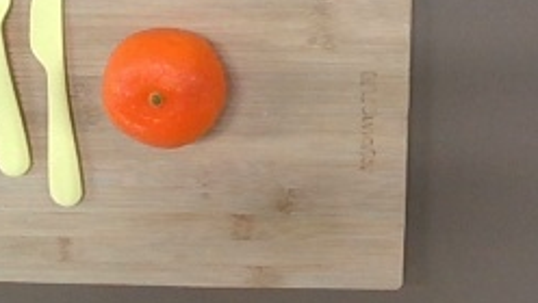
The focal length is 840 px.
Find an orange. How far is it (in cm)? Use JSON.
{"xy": [163, 76], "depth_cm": 49.8}
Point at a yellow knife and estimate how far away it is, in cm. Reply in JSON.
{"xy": [46, 1], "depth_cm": 54.3}
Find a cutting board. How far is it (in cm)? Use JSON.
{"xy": [287, 200], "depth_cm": 57.0}
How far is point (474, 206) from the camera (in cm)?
58.0
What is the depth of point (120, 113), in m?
0.505
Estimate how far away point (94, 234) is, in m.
0.576
